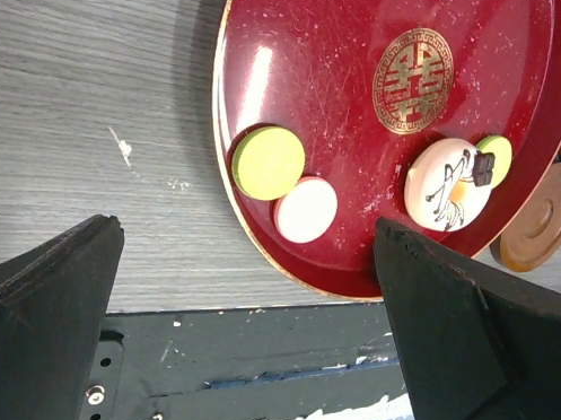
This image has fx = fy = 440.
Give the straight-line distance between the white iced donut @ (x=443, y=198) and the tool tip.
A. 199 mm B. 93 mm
A.
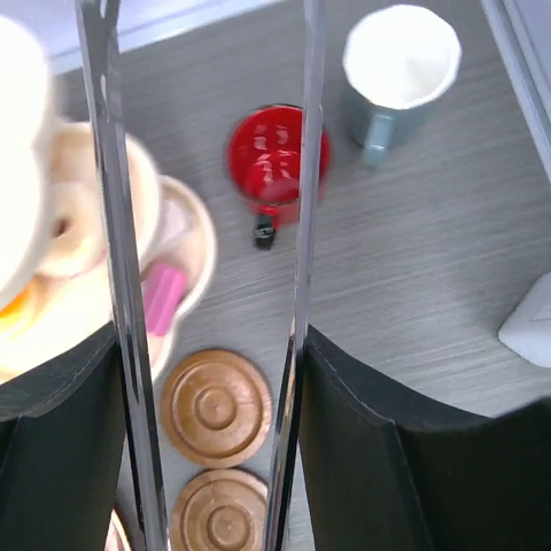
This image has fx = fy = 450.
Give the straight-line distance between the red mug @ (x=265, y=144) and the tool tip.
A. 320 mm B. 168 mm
A.
